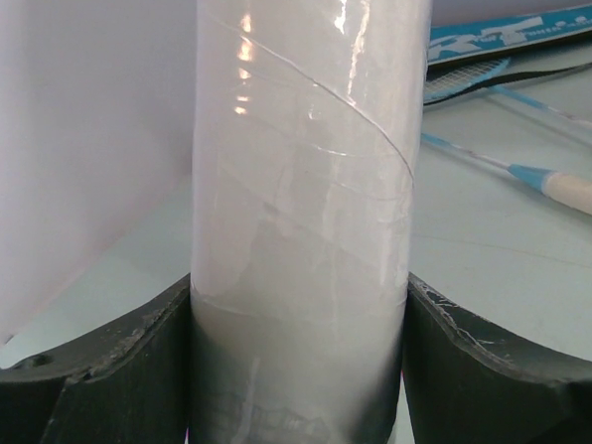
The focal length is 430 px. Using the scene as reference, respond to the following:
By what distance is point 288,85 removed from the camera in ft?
0.29

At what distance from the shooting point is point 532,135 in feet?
1.52

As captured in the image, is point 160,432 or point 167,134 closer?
point 160,432

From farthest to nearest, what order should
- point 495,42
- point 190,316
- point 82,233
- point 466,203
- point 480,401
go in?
point 82,233 > point 495,42 > point 466,203 > point 190,316 > point 480,401

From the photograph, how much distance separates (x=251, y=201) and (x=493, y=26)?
0.72m

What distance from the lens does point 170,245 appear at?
597 millimetres

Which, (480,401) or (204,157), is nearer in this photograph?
(480,401)

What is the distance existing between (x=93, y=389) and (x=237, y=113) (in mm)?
59

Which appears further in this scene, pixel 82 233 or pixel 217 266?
pixel 82 233

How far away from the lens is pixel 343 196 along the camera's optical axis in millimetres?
94

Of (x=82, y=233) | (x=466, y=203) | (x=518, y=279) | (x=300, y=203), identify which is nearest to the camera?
(x=300, y=203)

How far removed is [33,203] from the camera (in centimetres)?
60.5

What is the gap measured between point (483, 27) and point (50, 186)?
27.63 inches

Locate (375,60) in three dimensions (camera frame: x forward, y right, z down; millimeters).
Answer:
(92, 17, -35)

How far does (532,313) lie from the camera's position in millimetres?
318

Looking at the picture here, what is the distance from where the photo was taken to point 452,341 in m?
0.09

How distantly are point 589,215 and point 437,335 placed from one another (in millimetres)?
346

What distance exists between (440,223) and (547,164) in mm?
126

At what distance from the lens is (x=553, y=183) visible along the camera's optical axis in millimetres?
379

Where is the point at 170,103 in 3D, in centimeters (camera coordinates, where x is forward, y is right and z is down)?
(73.3, -21.3, -20.1)

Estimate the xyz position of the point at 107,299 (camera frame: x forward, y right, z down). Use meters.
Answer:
(0.562, -0.246, 0.101)

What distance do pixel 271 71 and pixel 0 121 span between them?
0.62 metres

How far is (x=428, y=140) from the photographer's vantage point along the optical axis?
53.1 centimetres
